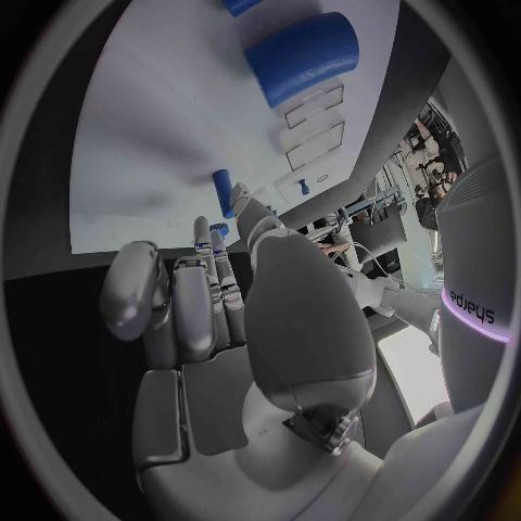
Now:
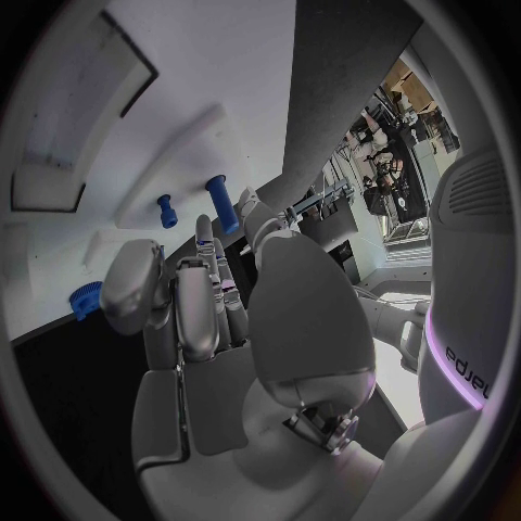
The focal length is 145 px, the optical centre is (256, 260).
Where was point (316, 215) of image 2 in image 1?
[366, 219]
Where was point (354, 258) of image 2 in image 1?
[401, 272]
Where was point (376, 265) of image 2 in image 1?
[423, 284]
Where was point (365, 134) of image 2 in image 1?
[417, 140]
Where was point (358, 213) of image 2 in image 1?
[408, 223]
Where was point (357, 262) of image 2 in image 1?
[404, 276]
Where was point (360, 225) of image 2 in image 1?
[409, 235]
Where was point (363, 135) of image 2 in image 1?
[415, 141]
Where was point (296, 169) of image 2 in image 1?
[357, 176]
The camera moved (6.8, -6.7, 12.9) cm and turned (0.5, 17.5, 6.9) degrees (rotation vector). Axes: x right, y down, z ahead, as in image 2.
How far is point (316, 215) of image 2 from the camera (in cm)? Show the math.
Match in image 1: (366, 219)
Lens distortion: too large to triangulate
Estimated depth: about 130.2 cm
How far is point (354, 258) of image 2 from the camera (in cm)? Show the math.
Match in image 1: (401, 272)
Lens distortion: too large to triangulate
Estimated depth: about 237.1 cm
